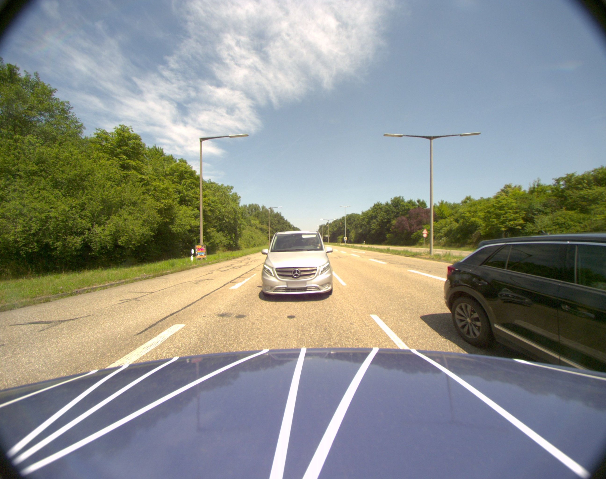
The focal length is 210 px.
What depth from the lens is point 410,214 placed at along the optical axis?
46.8 metres

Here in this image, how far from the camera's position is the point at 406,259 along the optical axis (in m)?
16.3

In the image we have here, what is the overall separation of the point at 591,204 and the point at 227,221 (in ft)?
141

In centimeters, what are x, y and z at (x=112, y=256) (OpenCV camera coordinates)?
(-1286, 100, 1426)

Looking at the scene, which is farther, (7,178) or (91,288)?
(7,178)

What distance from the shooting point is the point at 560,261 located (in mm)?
2102

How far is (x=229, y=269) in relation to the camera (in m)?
12.9

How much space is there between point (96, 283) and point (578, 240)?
34630 mm

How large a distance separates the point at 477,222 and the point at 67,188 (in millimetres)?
40594

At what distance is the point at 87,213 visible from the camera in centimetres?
1048

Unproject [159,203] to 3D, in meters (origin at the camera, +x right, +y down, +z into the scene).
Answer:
(-10.46, -2.81, 15.41)

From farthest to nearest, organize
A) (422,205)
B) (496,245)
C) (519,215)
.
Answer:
(422,205), (496,245), (519,215)

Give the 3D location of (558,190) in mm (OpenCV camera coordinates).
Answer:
(29170, -5838, 24377)

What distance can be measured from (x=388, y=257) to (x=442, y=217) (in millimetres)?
32525

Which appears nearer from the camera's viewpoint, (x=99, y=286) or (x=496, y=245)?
(x=99, y=286)

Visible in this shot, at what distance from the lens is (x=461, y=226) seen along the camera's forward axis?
112 feet

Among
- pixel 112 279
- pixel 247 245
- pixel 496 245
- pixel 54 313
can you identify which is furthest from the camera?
pixel 247 245

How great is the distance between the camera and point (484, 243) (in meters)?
28.5

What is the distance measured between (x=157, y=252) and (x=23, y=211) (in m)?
9.60

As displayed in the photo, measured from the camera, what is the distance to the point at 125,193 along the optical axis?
13652mm

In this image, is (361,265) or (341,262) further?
(341,262)

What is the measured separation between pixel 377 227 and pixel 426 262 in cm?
5161

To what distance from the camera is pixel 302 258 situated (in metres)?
5.76
